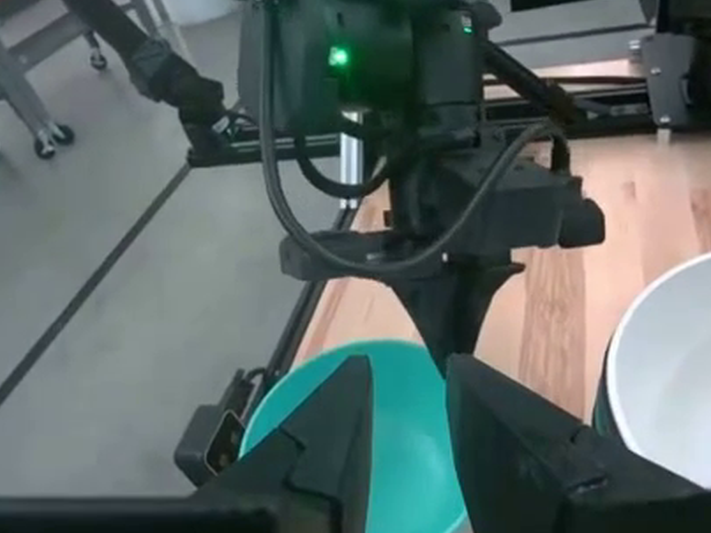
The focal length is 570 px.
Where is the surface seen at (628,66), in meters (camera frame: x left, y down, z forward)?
(-0.331, -0.242, 0.697)

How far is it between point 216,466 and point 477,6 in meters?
0.33

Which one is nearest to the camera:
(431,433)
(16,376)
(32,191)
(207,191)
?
(431,433)

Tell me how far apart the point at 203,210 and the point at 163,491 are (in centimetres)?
122.3

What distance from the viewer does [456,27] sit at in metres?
0.28

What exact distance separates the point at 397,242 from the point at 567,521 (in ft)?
0.80

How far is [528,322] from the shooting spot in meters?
0.46

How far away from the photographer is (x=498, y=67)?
1.946 ft

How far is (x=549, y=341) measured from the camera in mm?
441

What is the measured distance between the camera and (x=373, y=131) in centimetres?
28.5

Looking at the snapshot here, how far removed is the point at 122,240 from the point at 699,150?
84.57 inches

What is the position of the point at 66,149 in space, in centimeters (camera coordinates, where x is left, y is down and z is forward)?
(159.7, -64.7, 315.1)

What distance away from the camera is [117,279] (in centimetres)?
210.5

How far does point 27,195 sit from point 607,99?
115.51 inches

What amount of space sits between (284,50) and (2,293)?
240.3 centimetres

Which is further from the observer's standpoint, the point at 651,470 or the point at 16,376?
the point at 16,376

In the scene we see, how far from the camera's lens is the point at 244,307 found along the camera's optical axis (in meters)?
1.81

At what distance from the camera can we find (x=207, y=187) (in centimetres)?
244.7

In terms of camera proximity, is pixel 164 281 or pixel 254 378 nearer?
pixel 254 378

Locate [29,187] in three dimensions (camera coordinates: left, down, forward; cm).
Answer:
(166.0, -39.9, 289.6)

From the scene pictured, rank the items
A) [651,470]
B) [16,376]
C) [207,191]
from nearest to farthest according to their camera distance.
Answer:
[651,470] < [16,376] < [207,191]

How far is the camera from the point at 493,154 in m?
0.29

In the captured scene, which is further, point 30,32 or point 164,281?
point 30,32
